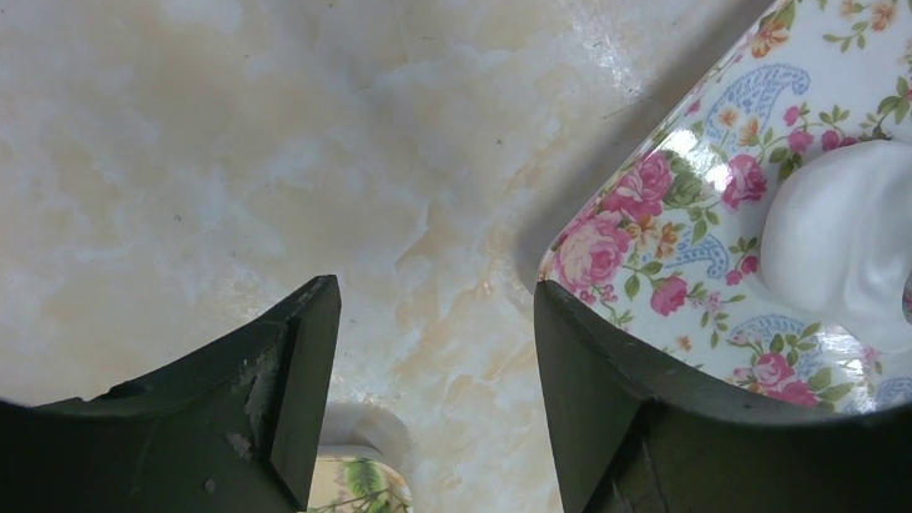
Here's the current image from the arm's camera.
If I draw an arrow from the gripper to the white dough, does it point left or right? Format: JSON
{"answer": "right"}
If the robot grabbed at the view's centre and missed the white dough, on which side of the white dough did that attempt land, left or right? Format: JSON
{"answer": "left"}
